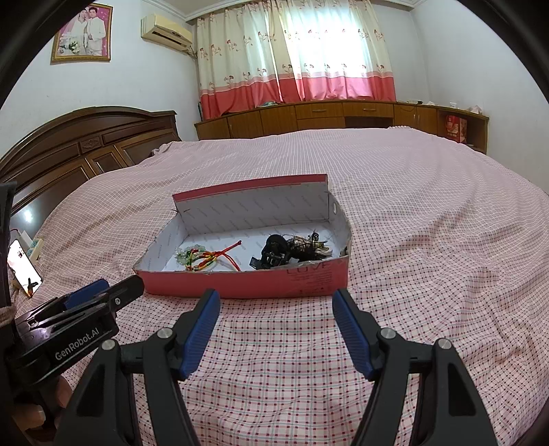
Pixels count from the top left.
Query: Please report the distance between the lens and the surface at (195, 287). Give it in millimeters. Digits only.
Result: 226
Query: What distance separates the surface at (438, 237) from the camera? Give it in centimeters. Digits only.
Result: 24.7
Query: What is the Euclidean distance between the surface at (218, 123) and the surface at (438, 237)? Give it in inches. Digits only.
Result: 93.5
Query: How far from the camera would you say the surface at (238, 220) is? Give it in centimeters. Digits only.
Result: 36.7
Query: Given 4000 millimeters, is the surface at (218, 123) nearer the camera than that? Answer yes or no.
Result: yes
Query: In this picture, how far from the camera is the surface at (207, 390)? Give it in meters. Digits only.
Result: 0.134
